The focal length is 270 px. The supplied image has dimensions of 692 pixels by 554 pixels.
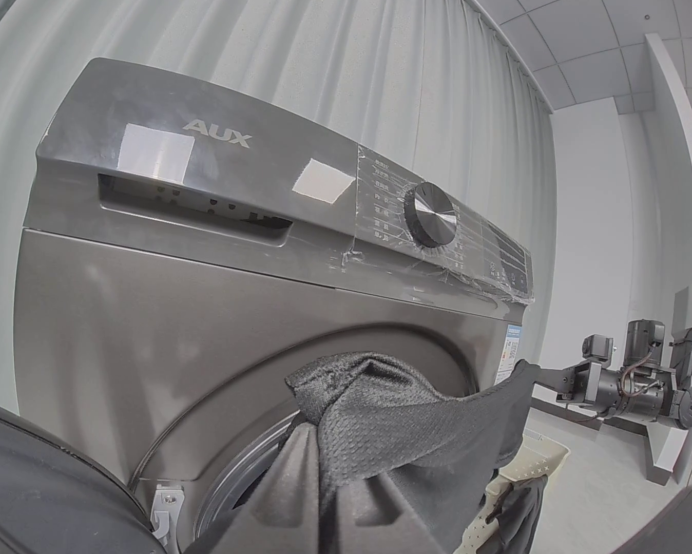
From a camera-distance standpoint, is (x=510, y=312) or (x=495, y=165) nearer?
(x=510, y=312)

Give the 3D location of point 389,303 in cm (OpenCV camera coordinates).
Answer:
(3.9, 2.4, 23.5)

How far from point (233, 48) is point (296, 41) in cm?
23.9

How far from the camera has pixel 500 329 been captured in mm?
365

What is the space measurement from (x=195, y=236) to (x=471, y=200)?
135.2 centimetres

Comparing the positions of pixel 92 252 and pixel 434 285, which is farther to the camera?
pixel 434 285

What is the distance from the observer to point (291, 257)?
0.182 m

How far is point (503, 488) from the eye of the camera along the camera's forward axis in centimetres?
48.4

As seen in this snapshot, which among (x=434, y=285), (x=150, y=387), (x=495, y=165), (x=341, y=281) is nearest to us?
(x=150, y=387)

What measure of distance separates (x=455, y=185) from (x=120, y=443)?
1.343 m

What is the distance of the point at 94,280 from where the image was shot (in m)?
0.117

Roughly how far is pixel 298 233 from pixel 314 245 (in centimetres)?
1.5

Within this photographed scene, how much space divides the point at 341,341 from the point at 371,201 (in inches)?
4.68

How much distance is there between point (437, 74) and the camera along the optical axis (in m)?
1.102

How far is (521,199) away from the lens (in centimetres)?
160.5

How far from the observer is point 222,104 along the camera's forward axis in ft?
0.493

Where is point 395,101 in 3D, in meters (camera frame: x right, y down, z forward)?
(0.208, -0.706, 0.958)

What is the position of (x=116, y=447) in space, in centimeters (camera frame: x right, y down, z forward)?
(-15.7, 12.0, 12.4)

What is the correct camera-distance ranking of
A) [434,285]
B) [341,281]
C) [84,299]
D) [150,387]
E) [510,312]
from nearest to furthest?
[84,299], [150,387], [341,281], [434,285], [510,312]

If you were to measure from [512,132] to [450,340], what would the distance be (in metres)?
1.938

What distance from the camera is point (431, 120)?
1069mm

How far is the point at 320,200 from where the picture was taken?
0.607 feet

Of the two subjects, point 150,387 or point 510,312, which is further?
point 510,312
